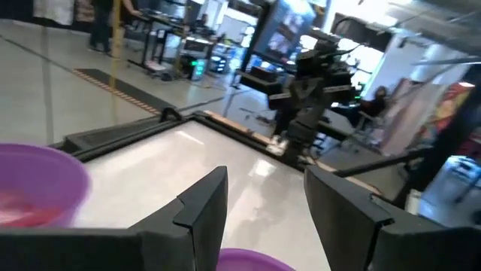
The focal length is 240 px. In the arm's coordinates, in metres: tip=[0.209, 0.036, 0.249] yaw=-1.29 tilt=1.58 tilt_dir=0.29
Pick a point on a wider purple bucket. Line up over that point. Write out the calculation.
Wider purple bucket: pixel (42, 174)
Spot straight below the gripper: below the image
Gap right in the image: about -0.206 m
Gap up in the image: about 0.160 m
Image right, in the arm's axes = (cos(yaw), sin(yaw)) = (cos(-1.29), sin(-1.29)) = (0.277, -0.961)
Image up, in the arm's axes = (-sin(yaw), cos(yaw)) = (0.961, 0.277)
Move = gap right * image right + gap up * image up = -0.206 * (0.277, -0.961) + 0.160 * (0.961, 0.277) = (0.097, 0.242) m
Target = tip + move = (0.209, 0.036) + (0.097, 0.242) = (0.306, 0.278) m
Distance to move = sqrt(0.097^2 + 0.242^2) = 0.261 m
Lined up before the move (within 0.02 m)? 0.261 >= 0.02, so no
